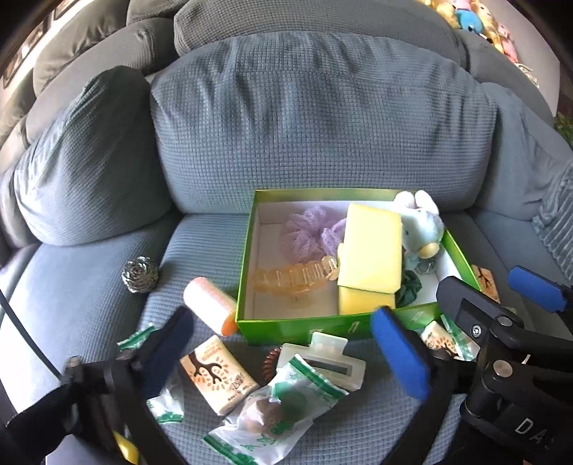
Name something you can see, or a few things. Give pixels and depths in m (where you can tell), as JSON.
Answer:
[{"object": "white clip", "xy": [322, 360], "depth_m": 0.188}, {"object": "pale plush toy", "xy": [421, 225], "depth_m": 0.239}, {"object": "purple mesh puff", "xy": [307, 232]}, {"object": "pink-white roll", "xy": [211, 304], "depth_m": 0.221}, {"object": "green box", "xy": [244, 272], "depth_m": 0.221}, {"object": "steel wool ball", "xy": [140, 274], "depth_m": 0.275}]

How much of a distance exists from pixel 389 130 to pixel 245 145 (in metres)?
0.208

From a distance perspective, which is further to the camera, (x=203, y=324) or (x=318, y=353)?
(x=203, y=324)

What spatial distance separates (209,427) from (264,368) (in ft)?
0.304

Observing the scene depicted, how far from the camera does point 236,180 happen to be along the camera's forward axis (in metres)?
0.306

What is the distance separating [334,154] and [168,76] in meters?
0.286

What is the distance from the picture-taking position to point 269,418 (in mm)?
133

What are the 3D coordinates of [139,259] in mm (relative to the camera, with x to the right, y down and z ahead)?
(-229, 24, 294)

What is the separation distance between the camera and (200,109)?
25.0 cm

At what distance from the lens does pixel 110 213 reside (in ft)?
1.039

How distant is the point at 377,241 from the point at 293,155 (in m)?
0.158

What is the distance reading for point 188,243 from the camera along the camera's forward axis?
0.345 meters

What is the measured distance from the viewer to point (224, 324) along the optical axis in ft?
0.692

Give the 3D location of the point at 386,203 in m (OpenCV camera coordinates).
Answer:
(0.168, -0.068, 0.330)

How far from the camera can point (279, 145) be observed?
0.898ft

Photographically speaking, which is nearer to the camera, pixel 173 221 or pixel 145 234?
pixel 145 234

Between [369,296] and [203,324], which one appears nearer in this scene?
[369,296]

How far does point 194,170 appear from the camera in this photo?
0.985 ft
